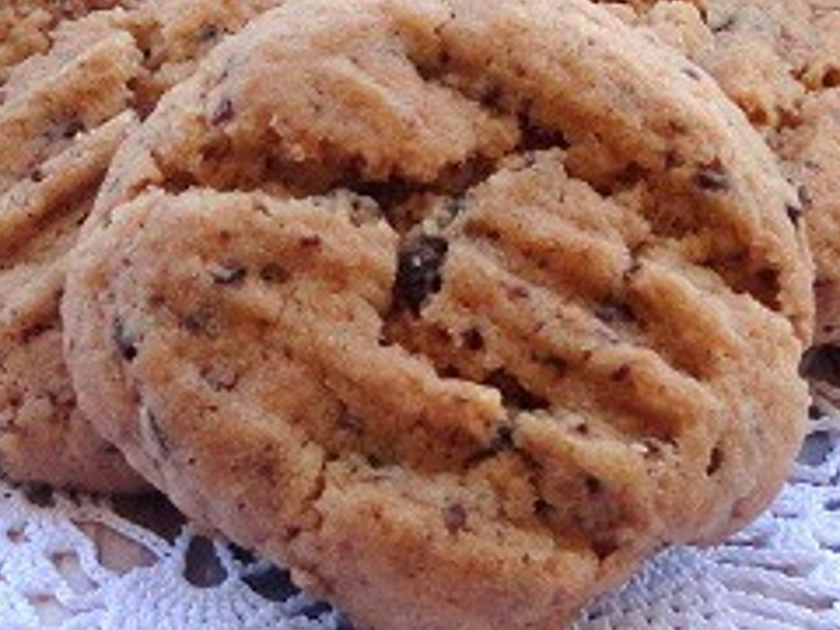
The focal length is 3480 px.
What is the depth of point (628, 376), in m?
0.32
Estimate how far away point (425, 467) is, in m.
0.32
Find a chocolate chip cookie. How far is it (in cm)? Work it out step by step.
Position in the image: (446, 306)
Edges: (75, 250), (796, 362)
Apparent span = sqrt((796 - 75)^2 + (362 - 250)^2) = 730 px
True span: about 6.7 cm
Distance from the camera = focal length * true span / apparent span = 3480 * 6.7 / 730 = 31.9 cm
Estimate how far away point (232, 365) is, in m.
0.32
